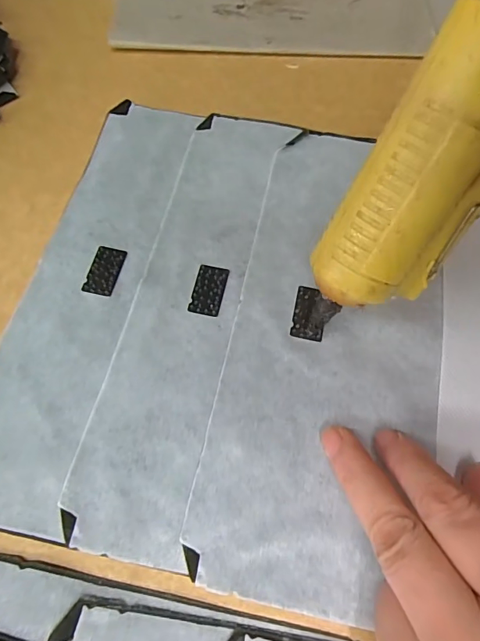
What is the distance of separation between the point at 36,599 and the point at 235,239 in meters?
0.186

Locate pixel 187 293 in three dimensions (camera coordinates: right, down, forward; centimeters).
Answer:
(-2.8, -1.4, 22.1)

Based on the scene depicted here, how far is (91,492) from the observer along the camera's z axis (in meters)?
0.178

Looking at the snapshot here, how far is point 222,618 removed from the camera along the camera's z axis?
0.163 meters

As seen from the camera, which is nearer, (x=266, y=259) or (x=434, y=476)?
(x=434, y=476)

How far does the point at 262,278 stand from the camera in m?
0.225

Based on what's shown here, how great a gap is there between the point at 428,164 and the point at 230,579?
0.172 meters

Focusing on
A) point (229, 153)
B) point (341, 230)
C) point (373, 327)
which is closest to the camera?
point (341, 230)

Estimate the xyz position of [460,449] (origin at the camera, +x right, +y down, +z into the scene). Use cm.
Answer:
(9.9, 5.8, 18.9)

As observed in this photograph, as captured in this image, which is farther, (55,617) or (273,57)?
(273,57)

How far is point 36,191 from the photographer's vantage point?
0.250m

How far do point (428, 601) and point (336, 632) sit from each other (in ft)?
0.176

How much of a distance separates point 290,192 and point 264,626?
213 mm

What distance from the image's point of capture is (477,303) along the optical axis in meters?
0.216

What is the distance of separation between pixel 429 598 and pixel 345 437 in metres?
0.064

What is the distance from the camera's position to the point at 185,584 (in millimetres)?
167

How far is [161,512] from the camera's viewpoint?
177 millimetres

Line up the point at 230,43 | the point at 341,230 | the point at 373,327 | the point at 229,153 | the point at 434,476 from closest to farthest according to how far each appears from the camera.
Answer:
the point at 434,476, the point at 341,230, the point at 373,327, the point at 229,153, the point at 230,43

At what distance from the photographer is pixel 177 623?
160 mm

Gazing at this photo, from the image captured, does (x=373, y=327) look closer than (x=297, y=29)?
Yes

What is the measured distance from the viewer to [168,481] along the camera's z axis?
18.2cm

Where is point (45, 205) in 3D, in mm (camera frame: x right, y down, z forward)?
(-114, -67, 246)

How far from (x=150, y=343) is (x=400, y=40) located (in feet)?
0.934
